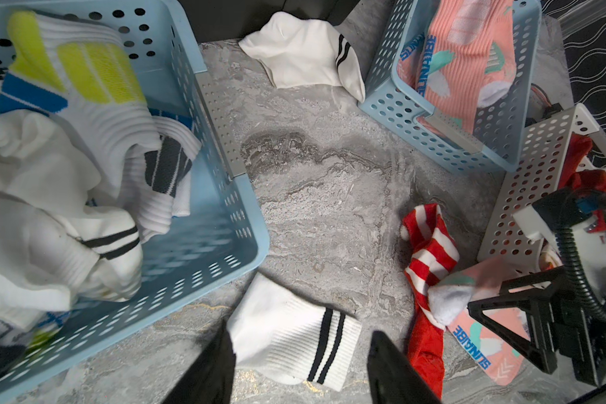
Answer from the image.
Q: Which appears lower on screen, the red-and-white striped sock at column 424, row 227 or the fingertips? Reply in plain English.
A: In the 2D image, the fingertips appear lower than the red-and-white striped sock at column 424, row 227.
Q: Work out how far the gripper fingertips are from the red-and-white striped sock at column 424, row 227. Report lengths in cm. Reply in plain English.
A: About 29.3 cm straight-line.
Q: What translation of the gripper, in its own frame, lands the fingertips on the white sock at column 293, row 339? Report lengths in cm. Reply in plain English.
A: The gripper should go 0.9 cm left, 15.7 cm down and 12.0 cm forward.
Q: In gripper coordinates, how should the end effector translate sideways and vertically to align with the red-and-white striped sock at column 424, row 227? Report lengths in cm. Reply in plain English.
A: Move 15.8 cm right and 9.7 cm down.
